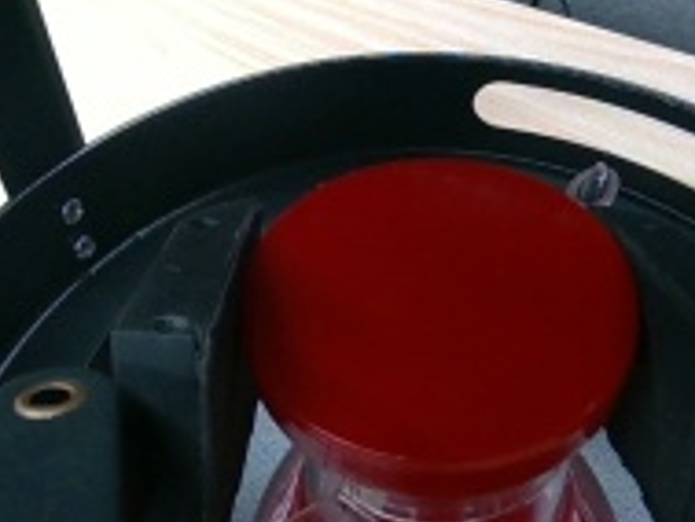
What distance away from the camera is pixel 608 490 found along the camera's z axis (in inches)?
7.80

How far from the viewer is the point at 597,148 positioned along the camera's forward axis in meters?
0.264

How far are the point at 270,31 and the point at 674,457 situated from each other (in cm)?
30.6

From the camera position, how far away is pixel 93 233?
0.245 metres

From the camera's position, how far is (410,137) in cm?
27.8

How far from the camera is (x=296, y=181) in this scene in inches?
10.85

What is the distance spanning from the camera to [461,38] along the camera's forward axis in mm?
340

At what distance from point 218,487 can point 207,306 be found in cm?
1.7

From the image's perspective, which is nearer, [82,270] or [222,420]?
[222,420]

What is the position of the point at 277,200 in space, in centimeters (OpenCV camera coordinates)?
(-2.4, -2.1, 27.1)

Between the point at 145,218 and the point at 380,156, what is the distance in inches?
3.28

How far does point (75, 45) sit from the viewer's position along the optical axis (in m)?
0.350

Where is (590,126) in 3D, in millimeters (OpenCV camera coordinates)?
(90, -50, 293)

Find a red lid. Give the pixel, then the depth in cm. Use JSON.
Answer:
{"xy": [439, 314], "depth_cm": 8.2}

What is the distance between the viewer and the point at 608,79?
246 mm

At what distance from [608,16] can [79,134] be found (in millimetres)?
1495

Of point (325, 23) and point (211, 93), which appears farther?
point (325, 23)
